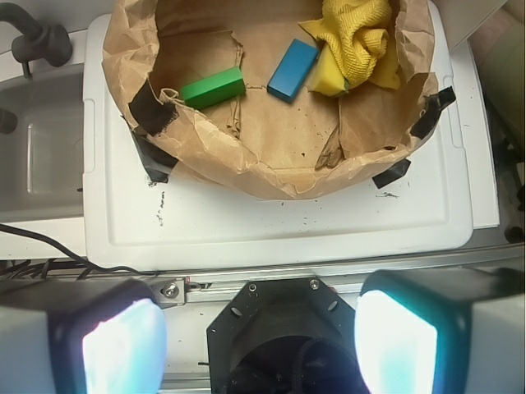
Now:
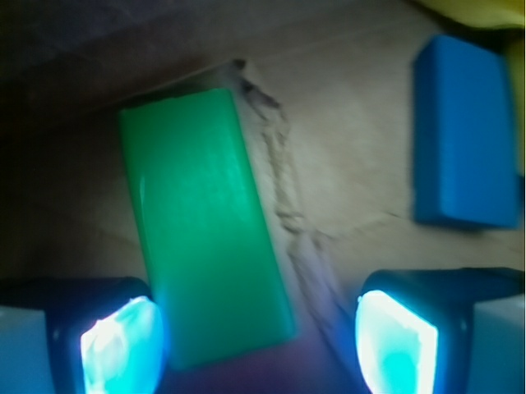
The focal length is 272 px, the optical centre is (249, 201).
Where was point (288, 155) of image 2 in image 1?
[241, 62]
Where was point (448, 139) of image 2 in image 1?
[282, 67]
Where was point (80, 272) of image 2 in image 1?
[179, 73]
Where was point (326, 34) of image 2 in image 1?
[269, 30]
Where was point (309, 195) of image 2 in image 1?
[242, 74]
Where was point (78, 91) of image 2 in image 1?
[192, 29]
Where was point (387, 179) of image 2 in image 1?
[267, 77]
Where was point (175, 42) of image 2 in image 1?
[222, 22]
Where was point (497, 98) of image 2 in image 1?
[308, 60]
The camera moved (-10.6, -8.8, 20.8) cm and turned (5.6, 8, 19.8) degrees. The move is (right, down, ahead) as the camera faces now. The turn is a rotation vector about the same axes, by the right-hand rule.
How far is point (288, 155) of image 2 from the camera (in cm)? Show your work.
Same point in image 1: (241, 62)
Lens distortion: small
With the camera's turn undone = (241, 62) rotated by (-5.6, -8, -19.8) degrees = (163, 108)
Parallax in x = 163 − 288 = -125 px
Pixels from centre = 163 − 249 = -86 px
Depth = (focal length × move right − pixels from centre × move ahead) / parallax = (272 × (-10.6) − (-86) × 20.8) / (-125) = (-2883.2 − (-1788.8)) / (-125) = -1094.4 / (-125) = 8.8 cm
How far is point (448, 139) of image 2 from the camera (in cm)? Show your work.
Same point in image 1: (282, 67)
Lens distortion: too large to triangulate
Depth by eye ≈ 7.4 cm
